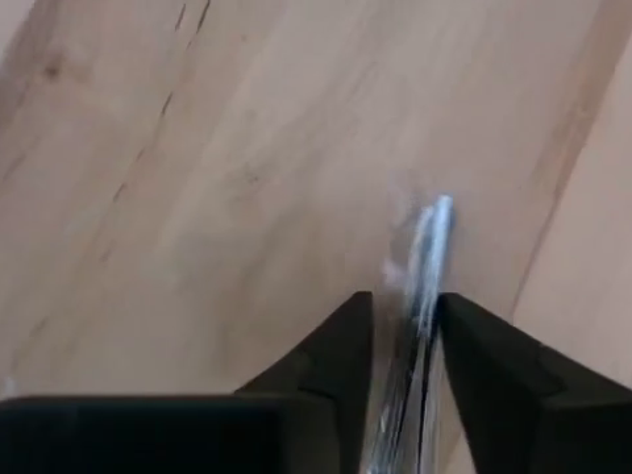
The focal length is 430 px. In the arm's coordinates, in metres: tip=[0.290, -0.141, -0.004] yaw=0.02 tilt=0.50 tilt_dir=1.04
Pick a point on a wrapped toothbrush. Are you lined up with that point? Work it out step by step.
Wrapped toothbrush: pixel (421, 285)
Going straight down, the gripper lands at: (408, 315)
Offset right in the picture ≈ 0.004 m
Offset up in the picture ≈ 0.008 m
Picture right, in the arm's axes = (cos(yaw), sin(yaw)) = (cos(0.02), sin(0.02)) = (1.000, 0.020)
Picture up, in the arm's axes = (-sin(yaw), cos(yaw)) = (-0.020, 1.000)
Move = offset right · picture right + offset up · picture up = 0.004 · (1.000, 0.020) + 0.008 · (-0.020, 1.000) = (0.004, 0.008) m
New position = tip + move = (0.290, -0.141) + (0.004, 0.008) = (0.294, -0.133) m
Length of the move = √(0.004² + 0.008²) = 0.009 m
Lined up (within 0.02 m)? 0.009 < 0.02, so yes
